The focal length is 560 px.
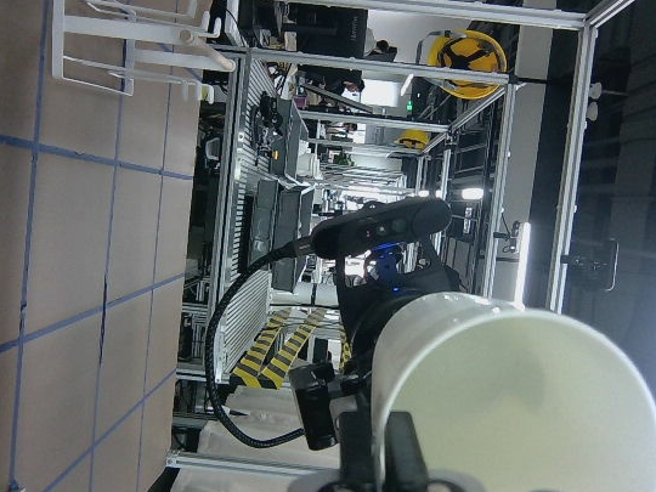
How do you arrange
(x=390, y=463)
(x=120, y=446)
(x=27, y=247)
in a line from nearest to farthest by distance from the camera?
(x=390, y=463)
(x=27, y=247)
(x=120, y=446)

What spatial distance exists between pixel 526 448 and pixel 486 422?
15 mm

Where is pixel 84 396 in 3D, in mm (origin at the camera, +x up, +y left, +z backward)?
(-240, 387, -899)

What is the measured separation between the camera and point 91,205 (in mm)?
854

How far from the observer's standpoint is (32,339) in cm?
72.5

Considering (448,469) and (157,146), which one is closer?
(448,469)

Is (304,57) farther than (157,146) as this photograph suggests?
Yes

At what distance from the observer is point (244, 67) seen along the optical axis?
1.914 metres

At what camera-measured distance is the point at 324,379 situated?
0.274m

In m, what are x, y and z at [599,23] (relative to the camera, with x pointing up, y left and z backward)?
(0.512, -0.625, -1.289)

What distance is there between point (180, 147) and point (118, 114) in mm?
343

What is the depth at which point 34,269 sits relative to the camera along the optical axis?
28.08 inches

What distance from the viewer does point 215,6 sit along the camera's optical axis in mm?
1486

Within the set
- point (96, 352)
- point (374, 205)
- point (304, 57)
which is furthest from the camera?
point (304, 57)

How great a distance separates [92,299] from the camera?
89.6 cm

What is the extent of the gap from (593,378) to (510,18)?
4.758 feet

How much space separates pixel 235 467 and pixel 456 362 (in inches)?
58.33

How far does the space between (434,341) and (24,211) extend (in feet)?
2.164

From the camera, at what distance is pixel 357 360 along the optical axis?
0.287 meters

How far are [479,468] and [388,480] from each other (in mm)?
76

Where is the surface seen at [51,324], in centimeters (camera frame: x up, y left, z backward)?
(-10.8, 37.7, -77.1)

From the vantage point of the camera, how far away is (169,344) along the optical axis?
1.339 metres
